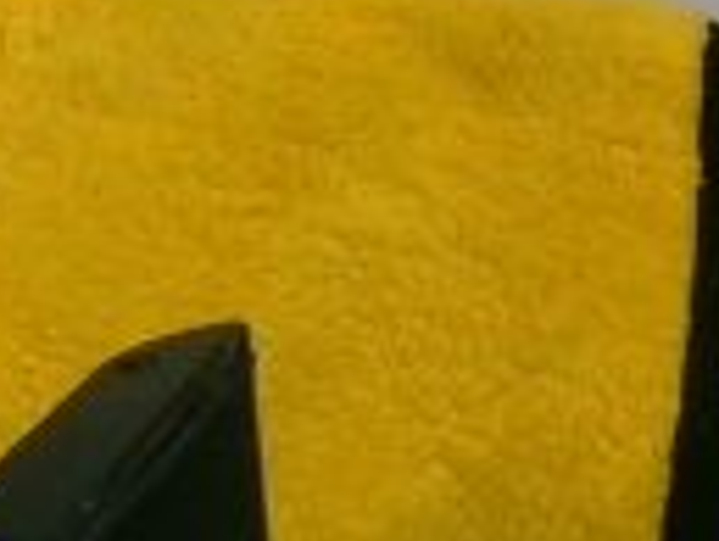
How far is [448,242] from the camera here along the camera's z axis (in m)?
0.151

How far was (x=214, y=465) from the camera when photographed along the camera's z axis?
0.089 m

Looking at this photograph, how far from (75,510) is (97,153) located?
0.333 feet

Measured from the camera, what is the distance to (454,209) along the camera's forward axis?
15.3cm

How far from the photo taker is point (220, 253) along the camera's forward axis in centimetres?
15.8

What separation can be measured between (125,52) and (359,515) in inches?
3.01

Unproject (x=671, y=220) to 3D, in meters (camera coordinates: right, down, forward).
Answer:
(0.038, -0.006, 0.145)

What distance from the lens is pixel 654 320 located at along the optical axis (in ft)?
0.458

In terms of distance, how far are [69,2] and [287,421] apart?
7.4 cm

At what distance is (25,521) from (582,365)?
0.265 feet

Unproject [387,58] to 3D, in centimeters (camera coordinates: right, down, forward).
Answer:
(0.4, -2.8, 16.6)

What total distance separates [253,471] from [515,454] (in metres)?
0.047

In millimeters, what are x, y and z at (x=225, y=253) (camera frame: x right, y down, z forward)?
(-16, -2, 157)

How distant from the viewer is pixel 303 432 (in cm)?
14.3

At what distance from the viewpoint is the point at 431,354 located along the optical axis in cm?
14.4

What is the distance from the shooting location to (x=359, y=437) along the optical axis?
0.141 m

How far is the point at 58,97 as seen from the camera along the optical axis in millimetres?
174

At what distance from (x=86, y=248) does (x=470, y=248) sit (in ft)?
0.162
